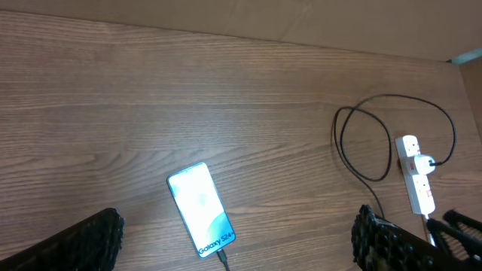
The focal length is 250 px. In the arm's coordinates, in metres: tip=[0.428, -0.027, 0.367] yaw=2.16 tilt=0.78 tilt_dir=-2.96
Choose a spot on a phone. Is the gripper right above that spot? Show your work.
Phone: pixel (191, 184)
Where the gripper would land: (162, 202)
Offset right in the image ≈ 0.047 m
Offset up in the image ≈ 0.034 m
Image right, in the arm's axes = (cos(yaw), sin(yaw)) = (cos(2.16), sin(2.16)) = (-0.556, 0.831)
Image up, in the arm's axes = (-sin(yaw), cos(yaw)) = (-0.831, -0.556)
Move = offset right × image right + offset up × image up = 0.047 × (-0.556, 0.831) + 0.034 × (-0.831, -0.556) = (-0.054, 0.020) m
Target = tip + move = (0.428, -0.027) + (-0.054, 0.020) = (0.374, -0.007) m
Length of the move = √((-0.054)² + 0.020²) = 0.058 m
Lined up (within 0.02 m)? 0.058 ≥ 0.02, so no
